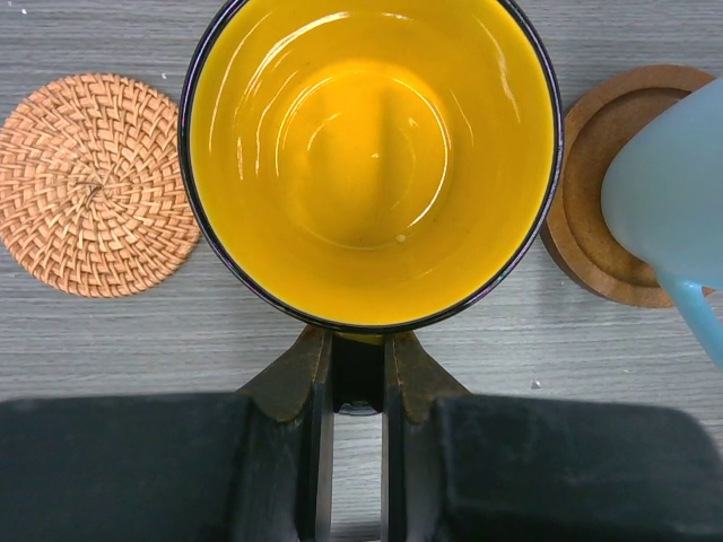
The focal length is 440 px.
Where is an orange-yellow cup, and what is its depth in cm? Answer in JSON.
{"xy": [369, 149], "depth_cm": 13.1}
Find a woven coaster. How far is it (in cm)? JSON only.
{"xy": [96, 217], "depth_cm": 19.3}
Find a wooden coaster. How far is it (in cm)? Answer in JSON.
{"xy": [616, 110], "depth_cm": 19.7}
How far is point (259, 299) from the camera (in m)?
0.204
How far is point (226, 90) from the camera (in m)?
0.107
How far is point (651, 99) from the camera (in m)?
0.198
